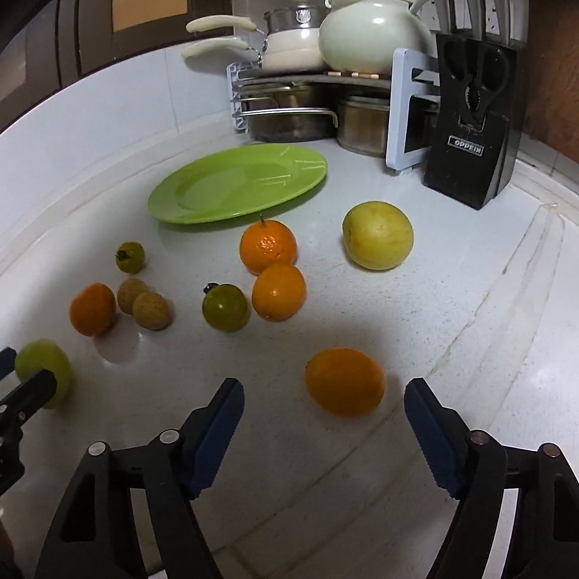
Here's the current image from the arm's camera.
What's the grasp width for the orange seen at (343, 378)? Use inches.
Approx. 1.4 in.
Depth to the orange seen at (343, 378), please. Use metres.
Approx. 0.116 m.
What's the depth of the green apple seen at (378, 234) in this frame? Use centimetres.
Approx. 16.8 cm.
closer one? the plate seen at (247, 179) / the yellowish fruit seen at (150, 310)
The yellowish fruit.
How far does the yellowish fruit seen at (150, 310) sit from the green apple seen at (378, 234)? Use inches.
Approx. 6.1 in.
